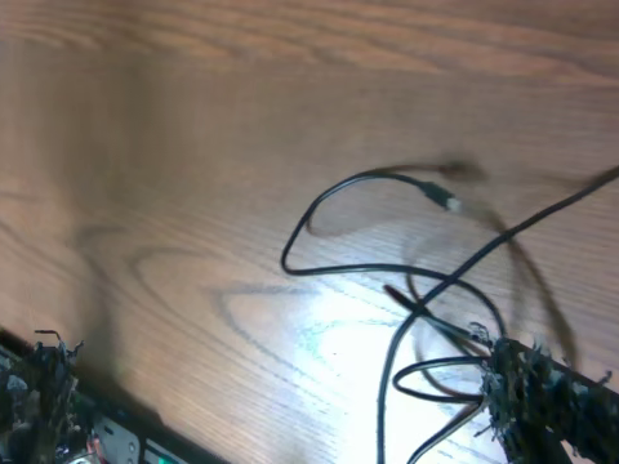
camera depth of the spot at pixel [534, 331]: 294 mm.
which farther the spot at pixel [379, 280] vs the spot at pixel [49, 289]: The spot at pixel [49, 289].
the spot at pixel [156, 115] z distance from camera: 400 mm.
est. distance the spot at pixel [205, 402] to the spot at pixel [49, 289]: 256 mm.
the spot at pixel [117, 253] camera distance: 440 mm.
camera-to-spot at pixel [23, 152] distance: 489 mm.
